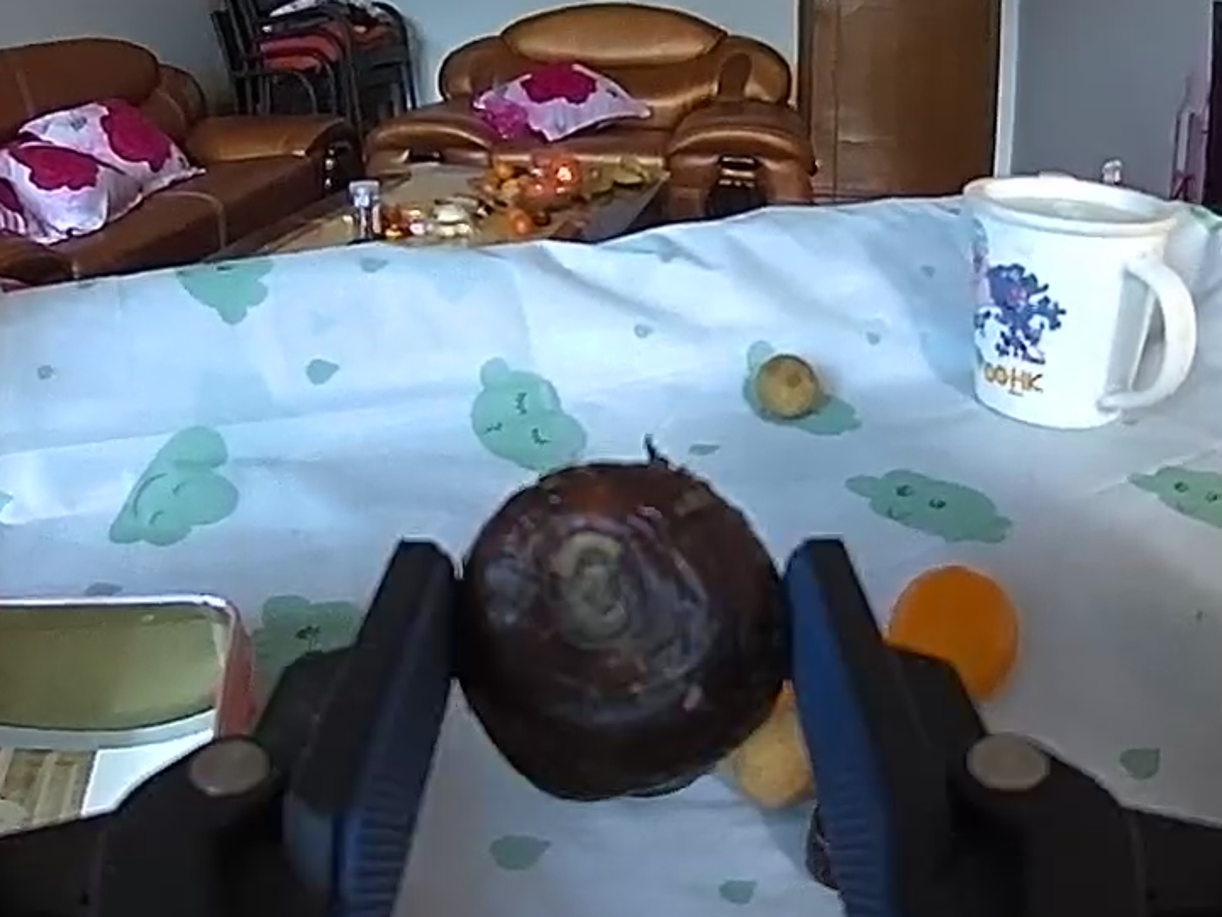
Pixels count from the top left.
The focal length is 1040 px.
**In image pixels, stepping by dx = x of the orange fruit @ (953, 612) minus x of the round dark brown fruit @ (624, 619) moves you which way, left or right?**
right

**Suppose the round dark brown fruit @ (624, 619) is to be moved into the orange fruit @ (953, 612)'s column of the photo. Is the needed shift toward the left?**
no

